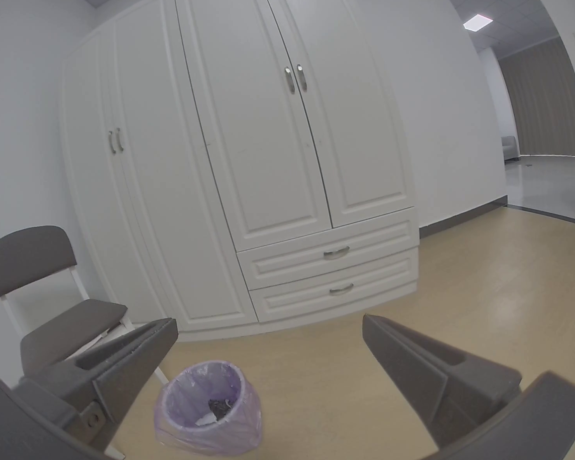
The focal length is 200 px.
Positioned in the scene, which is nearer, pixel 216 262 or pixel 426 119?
pixel 216 262

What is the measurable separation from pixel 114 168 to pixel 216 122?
1.677 feet

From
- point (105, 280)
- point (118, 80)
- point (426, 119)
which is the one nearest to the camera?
point (118, 80)

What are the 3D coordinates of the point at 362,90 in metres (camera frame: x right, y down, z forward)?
(0.307, -0.540, 0.672)

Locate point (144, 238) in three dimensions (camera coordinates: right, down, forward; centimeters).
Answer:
(-62.3, 4.6, 75.6)

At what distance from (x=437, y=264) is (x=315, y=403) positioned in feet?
3.385

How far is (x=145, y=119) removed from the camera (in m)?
0.629

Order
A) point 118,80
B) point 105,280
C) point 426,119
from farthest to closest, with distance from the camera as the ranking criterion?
point 426,119
point 105,280
point 118,80

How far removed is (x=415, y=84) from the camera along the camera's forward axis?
115.1cm

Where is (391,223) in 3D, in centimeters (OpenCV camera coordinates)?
(43.9, -2.4, 81.1)

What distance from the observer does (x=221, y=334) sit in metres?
0.920

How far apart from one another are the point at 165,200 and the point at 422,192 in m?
1.658

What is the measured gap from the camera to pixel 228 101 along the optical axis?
647 mm

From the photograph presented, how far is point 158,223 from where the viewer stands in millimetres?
745

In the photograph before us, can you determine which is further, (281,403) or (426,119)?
(426,119)

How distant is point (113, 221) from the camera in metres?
0.723

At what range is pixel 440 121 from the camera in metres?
1.228

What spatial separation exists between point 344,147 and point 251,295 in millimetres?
715

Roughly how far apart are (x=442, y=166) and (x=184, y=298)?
6.325 ft

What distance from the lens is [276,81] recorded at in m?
0.642

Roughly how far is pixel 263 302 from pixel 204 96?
891 mm

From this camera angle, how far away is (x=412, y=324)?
29.59 inches

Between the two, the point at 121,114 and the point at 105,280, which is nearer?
the point at 121,114
